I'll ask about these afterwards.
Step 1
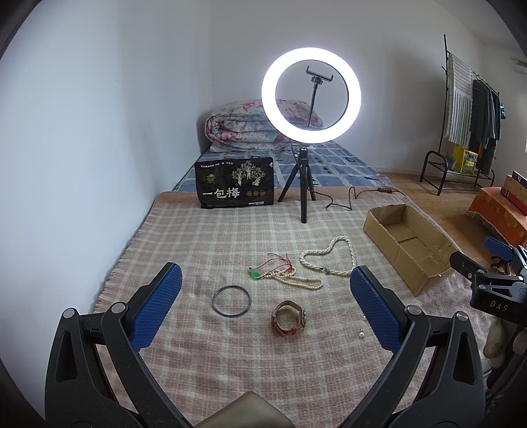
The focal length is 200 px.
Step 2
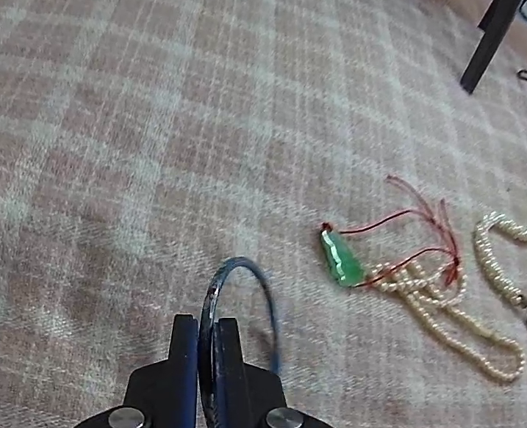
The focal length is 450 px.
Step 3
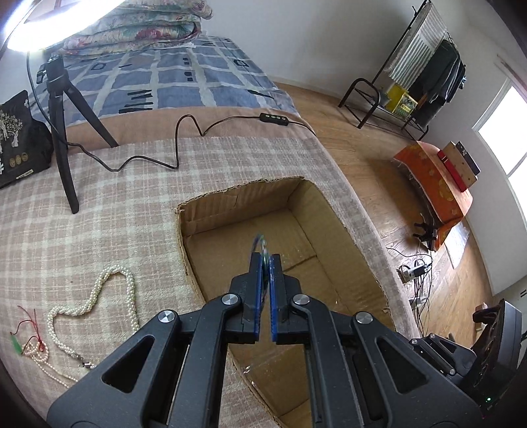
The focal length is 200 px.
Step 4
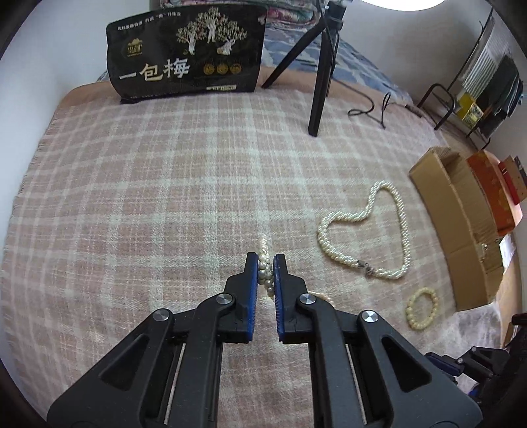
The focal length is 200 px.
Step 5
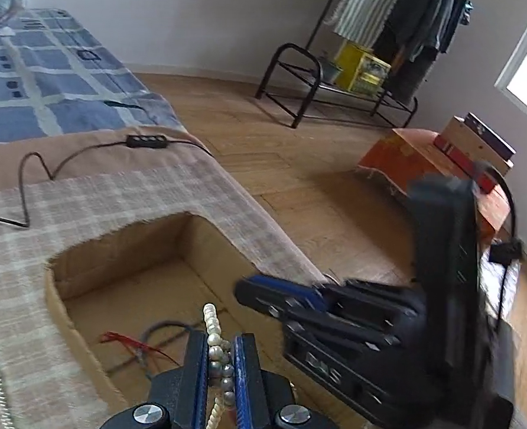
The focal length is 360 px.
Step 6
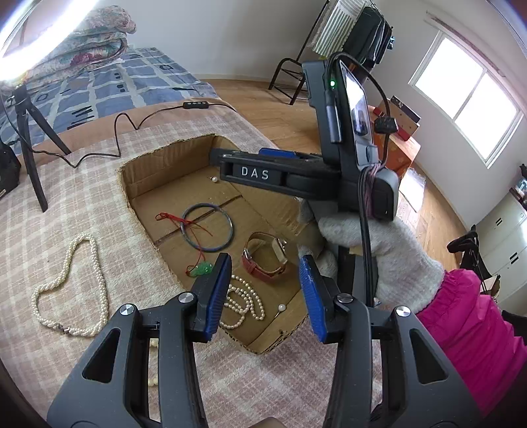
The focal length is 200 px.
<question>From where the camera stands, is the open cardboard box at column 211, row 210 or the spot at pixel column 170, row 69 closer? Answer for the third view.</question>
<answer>The open cardboard box at column 211, row 210</answer>
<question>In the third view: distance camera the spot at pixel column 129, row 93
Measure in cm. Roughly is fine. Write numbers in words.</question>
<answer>Thirty-seven centimetres</answer>
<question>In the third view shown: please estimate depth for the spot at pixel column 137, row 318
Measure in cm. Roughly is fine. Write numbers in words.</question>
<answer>Sixteen centimetres</answer>
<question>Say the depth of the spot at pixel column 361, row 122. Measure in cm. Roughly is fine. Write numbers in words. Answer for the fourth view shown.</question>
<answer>Thirty-one centimetres</answer>
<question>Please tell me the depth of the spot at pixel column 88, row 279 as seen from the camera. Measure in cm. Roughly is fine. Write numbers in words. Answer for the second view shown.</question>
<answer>Sixteen centimetres</answer>
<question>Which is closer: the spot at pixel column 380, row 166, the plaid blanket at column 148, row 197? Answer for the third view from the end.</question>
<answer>The plaid blanket at column 148, row 197</answer>
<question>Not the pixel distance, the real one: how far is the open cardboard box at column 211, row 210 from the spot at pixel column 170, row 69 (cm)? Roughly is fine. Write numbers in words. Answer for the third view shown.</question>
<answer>Fifty-nine centimetres</answer>
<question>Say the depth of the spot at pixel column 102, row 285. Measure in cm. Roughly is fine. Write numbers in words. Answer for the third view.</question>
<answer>Sixteen centimetres</answer>
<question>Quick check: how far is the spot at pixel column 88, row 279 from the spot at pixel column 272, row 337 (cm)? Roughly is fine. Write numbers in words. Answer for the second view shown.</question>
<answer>Eight centimetres</answer>
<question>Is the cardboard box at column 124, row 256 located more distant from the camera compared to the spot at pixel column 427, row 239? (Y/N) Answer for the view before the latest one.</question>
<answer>Y</answer>
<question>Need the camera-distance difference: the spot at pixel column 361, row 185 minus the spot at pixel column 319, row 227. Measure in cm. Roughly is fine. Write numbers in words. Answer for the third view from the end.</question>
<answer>Four centimetres</answer>
